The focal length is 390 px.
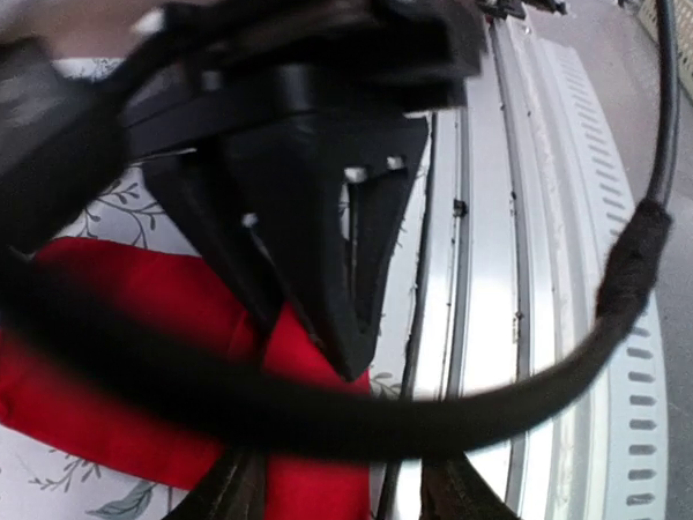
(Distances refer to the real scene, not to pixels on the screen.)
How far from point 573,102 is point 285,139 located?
256mm

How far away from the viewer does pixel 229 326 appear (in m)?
0.13

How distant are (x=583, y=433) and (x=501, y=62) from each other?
243mm

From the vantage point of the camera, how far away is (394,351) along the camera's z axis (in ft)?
0.46

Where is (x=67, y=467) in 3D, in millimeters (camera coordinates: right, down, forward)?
(-99, 75, 103)

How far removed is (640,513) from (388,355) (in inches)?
5.21

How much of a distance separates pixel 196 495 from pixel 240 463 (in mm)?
15

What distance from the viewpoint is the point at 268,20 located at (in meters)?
0.06

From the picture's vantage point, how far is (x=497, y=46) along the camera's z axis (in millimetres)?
258

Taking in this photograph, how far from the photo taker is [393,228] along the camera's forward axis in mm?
114

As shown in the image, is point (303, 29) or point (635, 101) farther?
point (635, 101)

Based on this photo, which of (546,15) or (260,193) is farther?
(546,15)

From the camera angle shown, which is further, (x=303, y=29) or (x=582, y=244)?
(x=582, y=244)

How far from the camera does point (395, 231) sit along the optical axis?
0.12m

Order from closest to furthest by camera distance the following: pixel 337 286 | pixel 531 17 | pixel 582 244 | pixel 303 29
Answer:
pixel 303 29, pixel 337 286, pixel 582 244, pixel 531 17

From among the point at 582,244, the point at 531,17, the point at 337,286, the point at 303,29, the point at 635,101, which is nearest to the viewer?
the point at 303,29

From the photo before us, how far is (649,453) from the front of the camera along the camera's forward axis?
4.79 inches

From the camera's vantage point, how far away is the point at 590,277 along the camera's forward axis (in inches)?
6.36

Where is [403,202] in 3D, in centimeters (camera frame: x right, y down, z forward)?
(1.7, -1.7, 11.5)

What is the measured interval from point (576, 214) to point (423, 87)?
0.13m

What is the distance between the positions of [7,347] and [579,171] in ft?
0.97

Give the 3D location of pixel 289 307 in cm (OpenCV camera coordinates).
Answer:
(-1.6, 1.3, 10.8)

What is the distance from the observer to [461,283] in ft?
0.51
